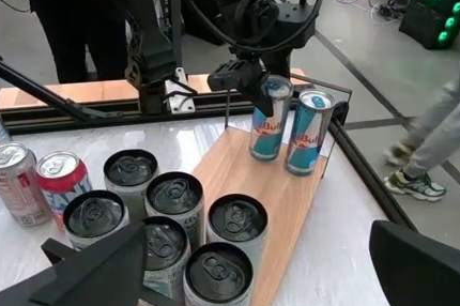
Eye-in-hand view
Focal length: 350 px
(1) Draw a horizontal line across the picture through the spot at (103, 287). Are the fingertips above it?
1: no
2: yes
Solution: 2
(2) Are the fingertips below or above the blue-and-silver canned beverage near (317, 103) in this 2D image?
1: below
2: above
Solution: 1
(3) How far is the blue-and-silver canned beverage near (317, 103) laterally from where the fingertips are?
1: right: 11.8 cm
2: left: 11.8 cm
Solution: 1
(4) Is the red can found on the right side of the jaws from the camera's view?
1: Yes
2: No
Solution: 2
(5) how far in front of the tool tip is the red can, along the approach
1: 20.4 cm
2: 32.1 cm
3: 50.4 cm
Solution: 2
